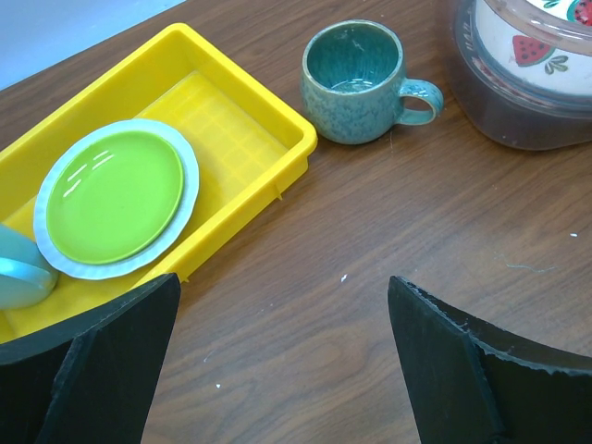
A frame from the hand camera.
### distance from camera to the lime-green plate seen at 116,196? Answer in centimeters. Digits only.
37.1

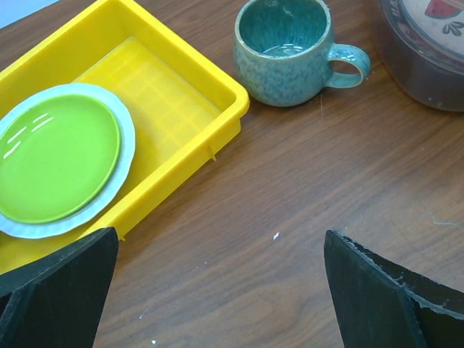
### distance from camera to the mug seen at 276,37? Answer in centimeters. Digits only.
41.4

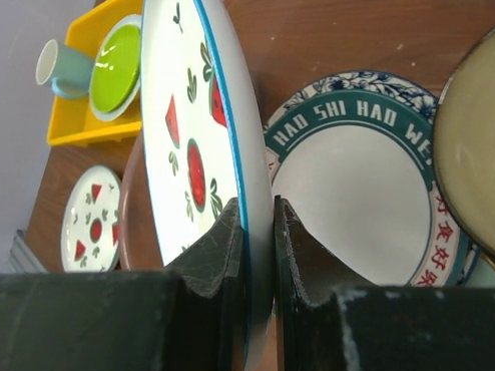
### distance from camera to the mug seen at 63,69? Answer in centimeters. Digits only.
66.6

